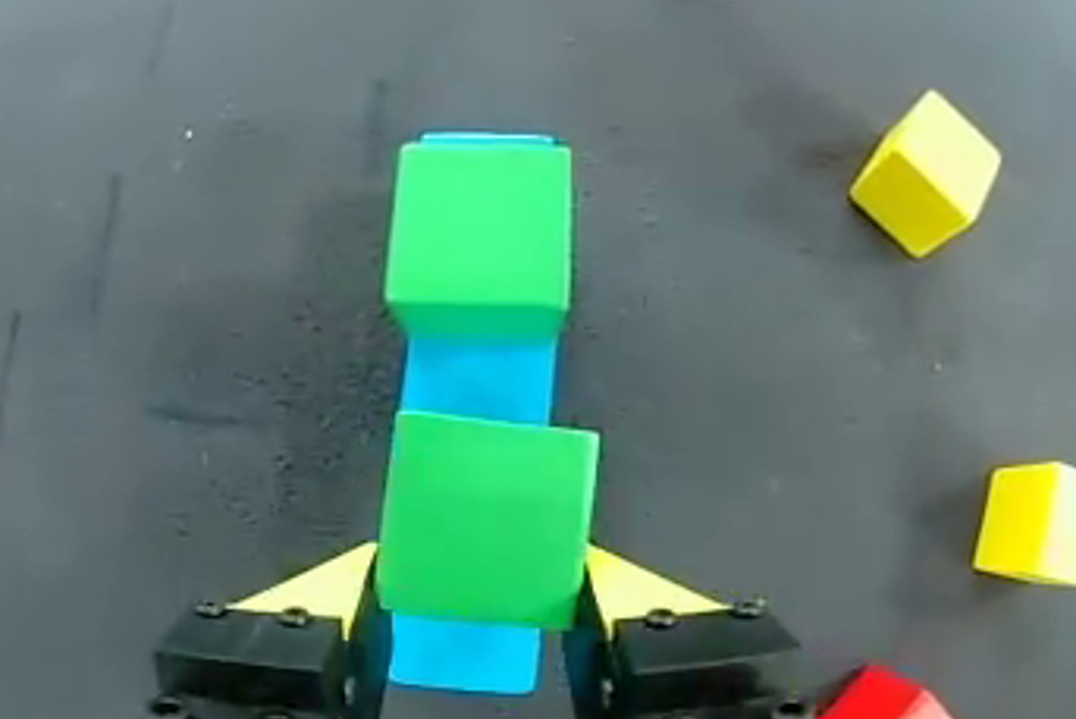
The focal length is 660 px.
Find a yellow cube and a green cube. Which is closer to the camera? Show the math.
Yellow cube: pixel (923, 186), depth ≈ 14.4 cm
Green cube: pixel (484, 532), depth ≈ 9.0 cm
Compare the depths: 9.0 < 14.4
Closer to the camera: green cube
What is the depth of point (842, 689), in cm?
13.5
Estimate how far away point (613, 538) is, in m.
0.152
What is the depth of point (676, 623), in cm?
7.8
